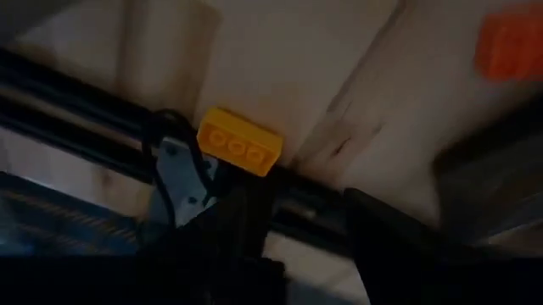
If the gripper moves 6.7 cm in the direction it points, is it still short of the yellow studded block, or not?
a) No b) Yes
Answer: b
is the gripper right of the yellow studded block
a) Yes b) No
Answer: a
